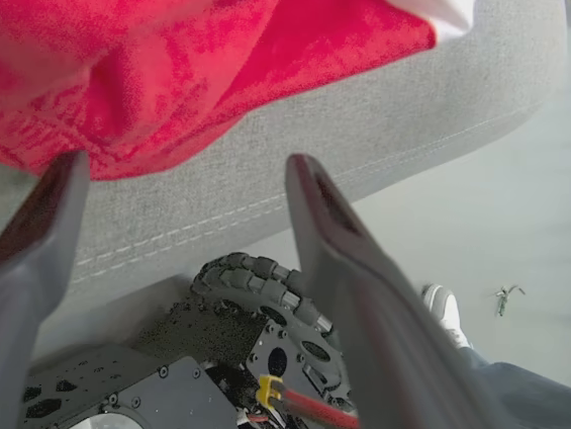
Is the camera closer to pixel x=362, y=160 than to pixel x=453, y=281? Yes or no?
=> yes
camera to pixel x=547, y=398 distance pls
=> It's roughly 81.5cm from the lens.
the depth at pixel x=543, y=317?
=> The depth is 153.4cm.
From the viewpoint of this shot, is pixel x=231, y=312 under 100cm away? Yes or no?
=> yes
